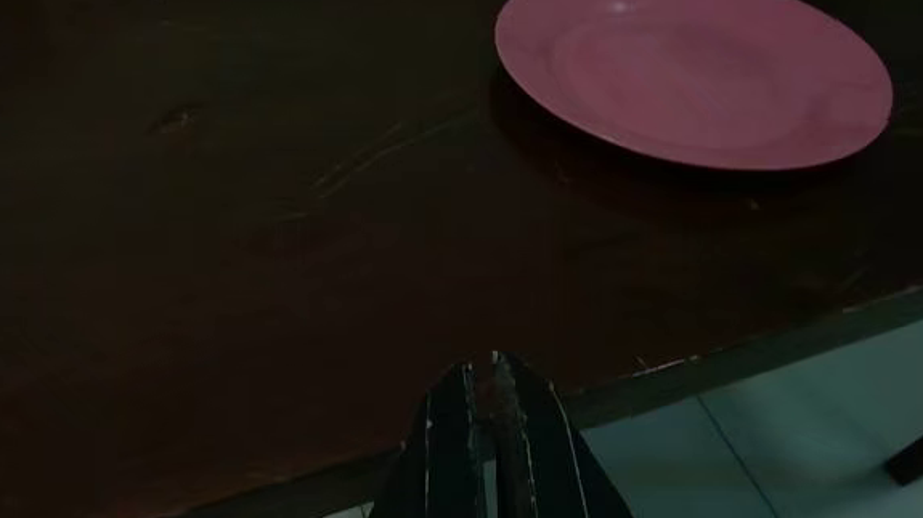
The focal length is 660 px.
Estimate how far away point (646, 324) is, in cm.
23.4
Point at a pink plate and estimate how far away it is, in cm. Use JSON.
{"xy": [687, 66], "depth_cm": 34.8}
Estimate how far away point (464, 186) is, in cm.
28.6
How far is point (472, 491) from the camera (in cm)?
7.8
